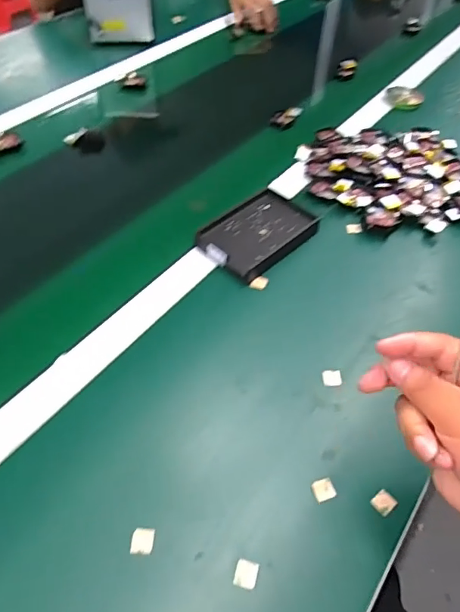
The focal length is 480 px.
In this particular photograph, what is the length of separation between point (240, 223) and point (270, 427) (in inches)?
10.60

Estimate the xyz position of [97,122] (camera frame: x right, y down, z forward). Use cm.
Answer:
(-21.9, -30.5, 80.0)

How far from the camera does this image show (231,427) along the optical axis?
17.29 inches

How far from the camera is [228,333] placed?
1.682 ft

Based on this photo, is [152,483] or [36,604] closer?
[36,604]

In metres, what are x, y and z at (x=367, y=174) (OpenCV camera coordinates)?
(0.193, -0.185, 0.678)

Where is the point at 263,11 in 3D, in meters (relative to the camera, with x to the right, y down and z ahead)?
(0.075, -0.654, 1.069)

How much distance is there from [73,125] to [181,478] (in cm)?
61.3

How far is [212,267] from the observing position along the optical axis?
569 mm

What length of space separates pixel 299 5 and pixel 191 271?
3.237 feet

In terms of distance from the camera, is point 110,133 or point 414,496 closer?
point 414,496

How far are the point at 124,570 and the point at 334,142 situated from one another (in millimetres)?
629

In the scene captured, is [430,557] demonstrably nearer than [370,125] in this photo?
No

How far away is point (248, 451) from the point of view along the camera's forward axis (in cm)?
42.1

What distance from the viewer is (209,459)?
41.4 cm

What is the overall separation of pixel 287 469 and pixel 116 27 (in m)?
0.946

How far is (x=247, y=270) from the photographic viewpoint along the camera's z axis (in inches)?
21.30

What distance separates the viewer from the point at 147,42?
997 mm

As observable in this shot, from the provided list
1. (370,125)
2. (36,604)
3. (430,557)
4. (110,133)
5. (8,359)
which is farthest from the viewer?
(110,133)

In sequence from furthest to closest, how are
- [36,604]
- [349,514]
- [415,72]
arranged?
[415,72], [349,514], [36,604]

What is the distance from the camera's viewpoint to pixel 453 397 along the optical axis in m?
0.317

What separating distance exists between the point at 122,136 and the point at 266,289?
101.8 cm

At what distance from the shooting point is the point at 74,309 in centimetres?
57.7
